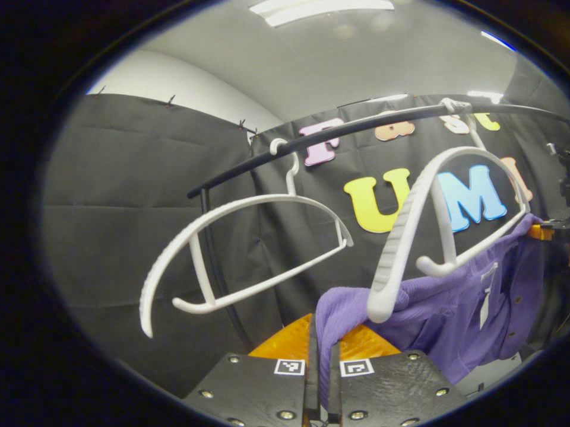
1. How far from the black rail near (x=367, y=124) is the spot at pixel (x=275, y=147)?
0.12 m.
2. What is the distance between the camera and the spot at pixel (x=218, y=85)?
1.46 m.
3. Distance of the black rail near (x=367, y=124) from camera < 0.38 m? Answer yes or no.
Yes.
